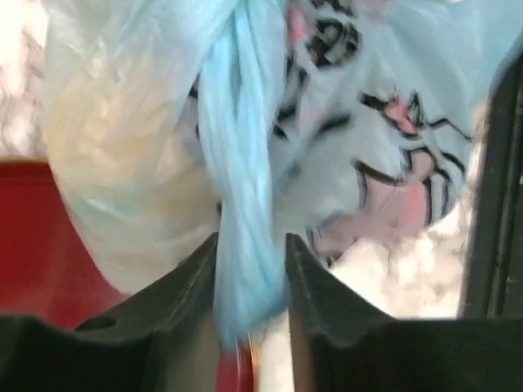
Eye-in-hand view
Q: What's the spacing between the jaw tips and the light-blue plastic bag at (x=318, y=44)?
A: The light-blue plastic bag at (x=318, y=44) is 81 mm away.
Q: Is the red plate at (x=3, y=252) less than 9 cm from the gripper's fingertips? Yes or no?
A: No
